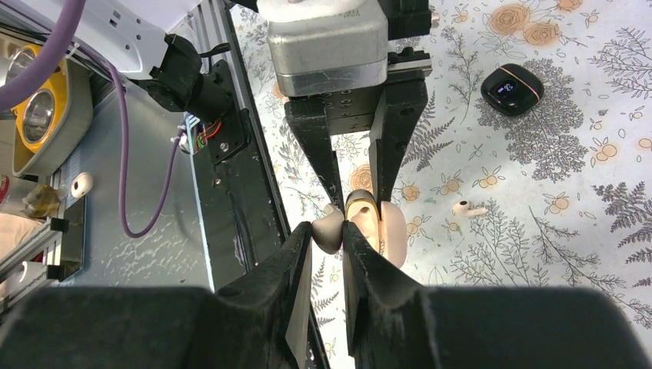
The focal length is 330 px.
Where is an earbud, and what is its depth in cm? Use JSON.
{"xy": [460, 207], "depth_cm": 32.1}
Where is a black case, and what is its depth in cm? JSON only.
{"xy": [512, 101], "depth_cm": 31.8}
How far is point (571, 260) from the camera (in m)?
0.277
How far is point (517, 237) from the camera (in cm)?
30.1
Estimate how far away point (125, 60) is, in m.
0.392
